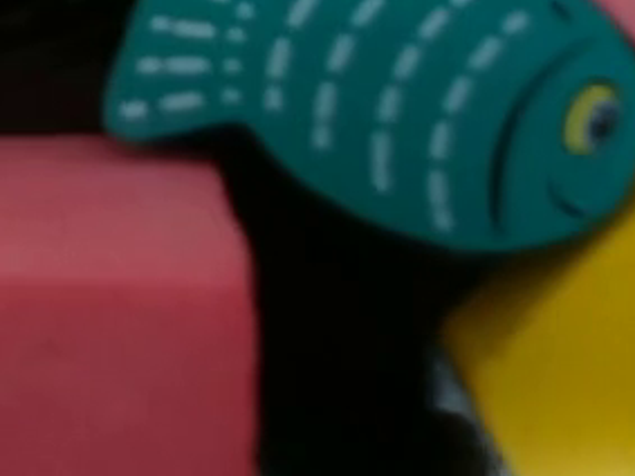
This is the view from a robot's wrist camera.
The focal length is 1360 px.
Query: Depth of the point at x=568, y=81 from the viewer? Answer in centimetres. Digits only.
Result: 10.4
Query: How far are the point at x=52, y=108 and the teal fish at x=389, y=99 from each other? Answer in centimetres. Digits only.
Result: 2.7
